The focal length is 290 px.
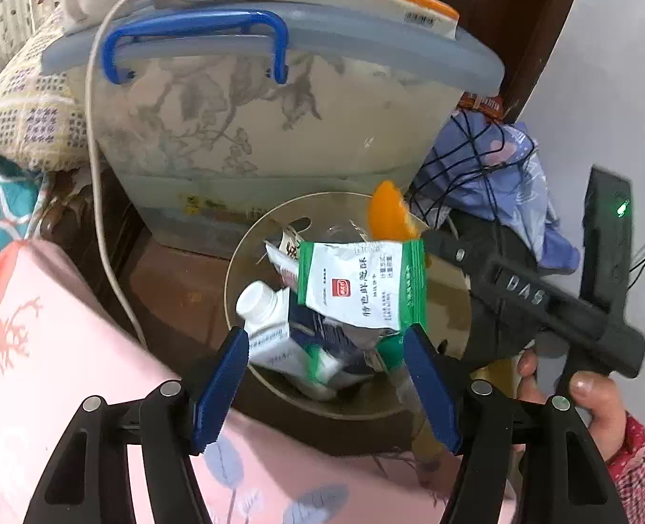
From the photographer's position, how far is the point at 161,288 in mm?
432

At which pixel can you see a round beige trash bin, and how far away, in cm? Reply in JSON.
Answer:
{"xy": [240, 274], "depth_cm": 24.5}

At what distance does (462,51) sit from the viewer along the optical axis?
0.141 m

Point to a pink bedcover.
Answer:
(27, 345)

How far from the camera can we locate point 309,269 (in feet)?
0.649

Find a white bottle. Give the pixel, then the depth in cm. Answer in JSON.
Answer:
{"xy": [264, 321], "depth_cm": 18.4}

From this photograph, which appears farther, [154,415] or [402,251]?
[402,251]

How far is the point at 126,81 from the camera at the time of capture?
0.530ft

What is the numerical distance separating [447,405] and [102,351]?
23.0 cm

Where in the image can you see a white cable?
(95,179)

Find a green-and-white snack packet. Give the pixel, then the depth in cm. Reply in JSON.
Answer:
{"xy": [364, 288], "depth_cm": 18.6}

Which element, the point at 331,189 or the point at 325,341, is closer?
the point at 325,341

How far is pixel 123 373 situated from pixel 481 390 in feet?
0.712

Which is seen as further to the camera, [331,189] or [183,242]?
[183,242]

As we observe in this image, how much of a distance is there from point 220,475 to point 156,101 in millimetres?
303

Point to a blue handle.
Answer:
(193, 23)

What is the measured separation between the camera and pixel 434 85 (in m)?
0.185

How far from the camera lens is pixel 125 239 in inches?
16.83

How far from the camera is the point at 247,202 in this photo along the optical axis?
1.041 ft

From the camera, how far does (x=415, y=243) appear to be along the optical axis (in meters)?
0.184

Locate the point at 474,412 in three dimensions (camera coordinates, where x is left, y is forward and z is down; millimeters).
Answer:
(-42, 65, 42)

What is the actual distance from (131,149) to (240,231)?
180 mm

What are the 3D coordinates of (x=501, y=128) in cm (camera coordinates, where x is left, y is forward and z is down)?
(-36.8, 47.1, -27.6)
